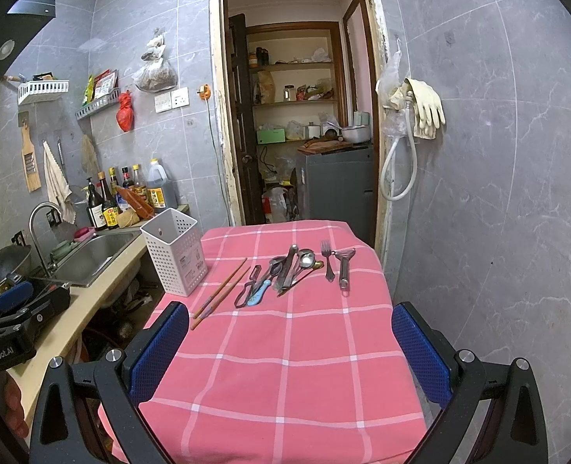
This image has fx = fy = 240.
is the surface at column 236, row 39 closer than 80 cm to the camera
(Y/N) N
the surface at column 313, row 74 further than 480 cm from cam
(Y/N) N
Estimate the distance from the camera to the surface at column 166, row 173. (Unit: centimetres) about 101.6 cm
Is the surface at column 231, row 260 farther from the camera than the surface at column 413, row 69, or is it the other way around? the surface at column 413, row 69
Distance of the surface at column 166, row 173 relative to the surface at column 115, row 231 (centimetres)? about 36.3 cm
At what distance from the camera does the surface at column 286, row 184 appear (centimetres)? about 221.4 cm
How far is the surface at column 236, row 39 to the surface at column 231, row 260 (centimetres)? about 172.5 cm
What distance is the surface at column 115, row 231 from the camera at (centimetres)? about 86.5 cm
